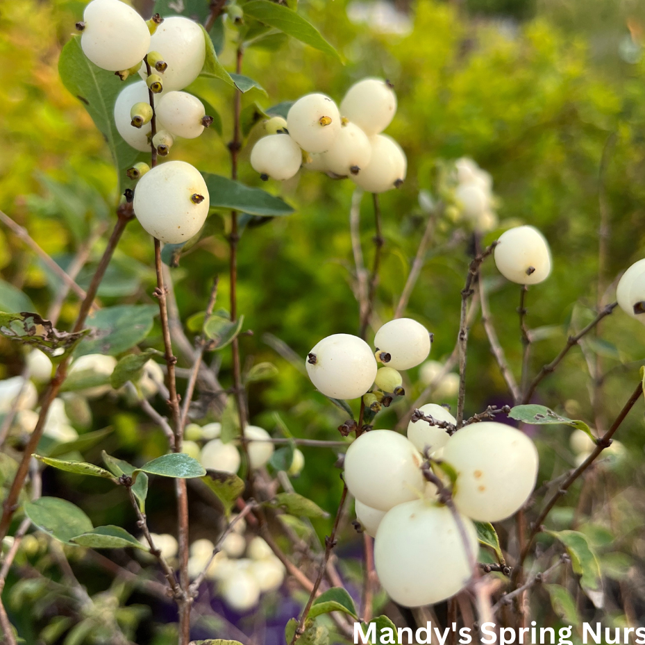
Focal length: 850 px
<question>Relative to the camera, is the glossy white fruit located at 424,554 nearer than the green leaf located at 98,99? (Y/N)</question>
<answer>Y.</answer>
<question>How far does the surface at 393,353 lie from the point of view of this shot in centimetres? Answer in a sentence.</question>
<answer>Measured from the camera, the surface at 393,353 is 12.6 centimetres away.</answer>
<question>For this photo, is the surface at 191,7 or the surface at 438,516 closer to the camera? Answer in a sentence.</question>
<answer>Weighing the surface at 191,7 against the surface at 438,516 for camera distance, the nearer is the surface at 438,516.</answer>
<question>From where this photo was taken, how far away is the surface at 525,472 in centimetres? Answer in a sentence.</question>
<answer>In camera coordinates, the surface at 525,472 has a depth of 10.1 centimetres.</answer>
